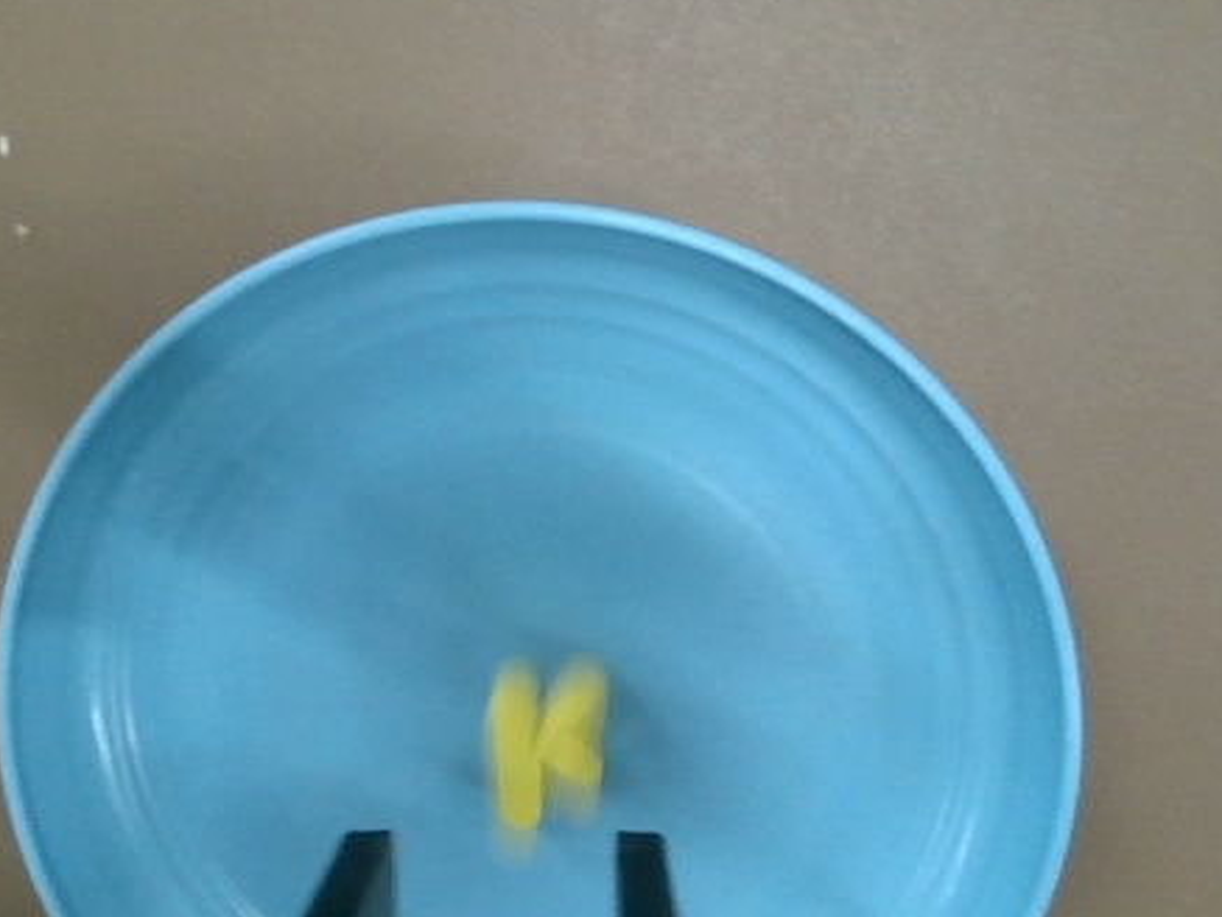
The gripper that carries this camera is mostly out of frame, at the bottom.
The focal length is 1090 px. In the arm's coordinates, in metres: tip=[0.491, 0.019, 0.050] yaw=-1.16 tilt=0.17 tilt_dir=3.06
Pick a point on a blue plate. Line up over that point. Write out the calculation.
Blue plate: at (225, 501)
Going straight down, the gripper lands at: (534, 746)
Error right in the picture ≈ -0.059 m
Error up in the picture ≈ 0.048 m
Picture right, in the arm's axes = (cos(yaw), sin(yaw)) = (cos(-1.16), sin(-1.16)) = (0.399, -0.917)
Picture up, in the arm's axes = (-sin(yaw), cos(yaw)) = (0.917, 0.399)
Move = error right × picture right + error up × picture up = -0.059 × (0.399, -0.917) + 0.048 × (0.917, 0.399) = (0.020, 0.073) m
Goal = tip + move = (0.491, 0.019) + (0.020, 0.073) = (0.511, 0.092) m
Distance to move = √(0.020² + 0.073²) = 0.076 m
Lined up to begin with (within 0.02 m)? 0.076 ≥ 0.02, so no
